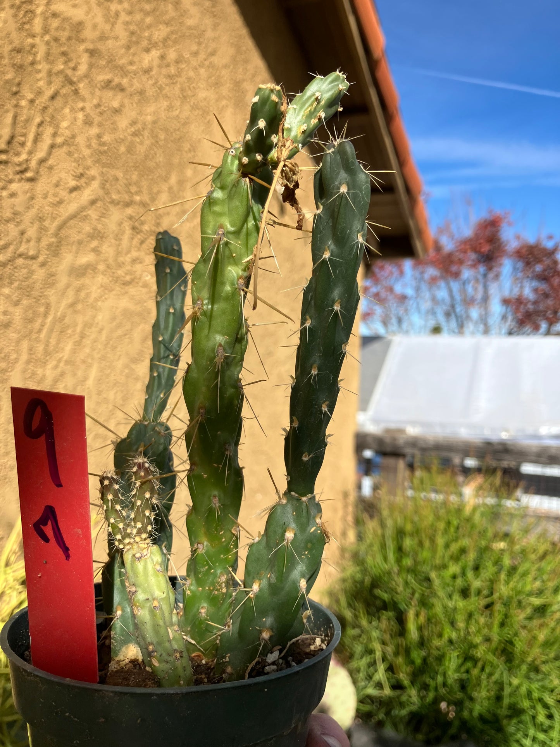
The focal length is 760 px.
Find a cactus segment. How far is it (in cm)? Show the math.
Location: (307, 420)
Endpoints: (240, 675), (352, 148)
Size in the image = √((352 - 240)² + (675 - 148)²) = 539 px
Physical size ≈ 17.0 cm
Depth = focal length · physical size / size in the image = 760 · 17.0 / 539 = 24.0 cm
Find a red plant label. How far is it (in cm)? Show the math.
Location: (56, 530)
Endpoints: (45, 391), (67, 676)
Size in the image = √((67 - 45)² + (676 - 391)²) = 286 px
Physical size ≈ 8.3 cm
Depth = focal length · physical size / size in the image = 760 · 8.3 / 286 = 22.1 cm
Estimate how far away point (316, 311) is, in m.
0.239
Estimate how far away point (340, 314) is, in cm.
23.8
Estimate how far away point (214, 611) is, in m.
0.257
